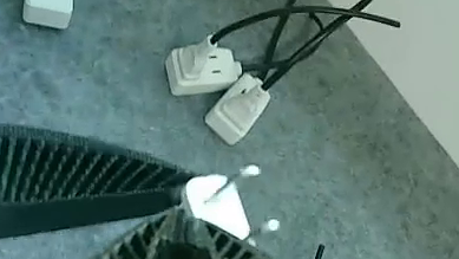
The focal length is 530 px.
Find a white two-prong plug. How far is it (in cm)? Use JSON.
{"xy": [198, 69], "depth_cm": 36.9}
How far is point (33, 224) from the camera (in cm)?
14.6
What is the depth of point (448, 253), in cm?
42.2
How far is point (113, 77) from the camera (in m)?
0.36
